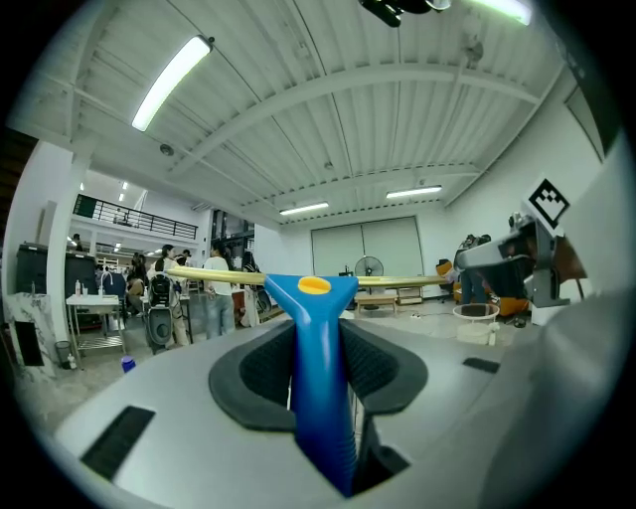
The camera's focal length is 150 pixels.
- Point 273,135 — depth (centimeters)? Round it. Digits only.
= 166
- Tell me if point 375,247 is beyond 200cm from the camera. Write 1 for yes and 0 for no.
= 1
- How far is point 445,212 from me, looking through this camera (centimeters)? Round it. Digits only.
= 391
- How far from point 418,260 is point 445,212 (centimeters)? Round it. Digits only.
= 189
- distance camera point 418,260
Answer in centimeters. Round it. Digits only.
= 413
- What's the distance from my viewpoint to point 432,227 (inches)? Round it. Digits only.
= 159
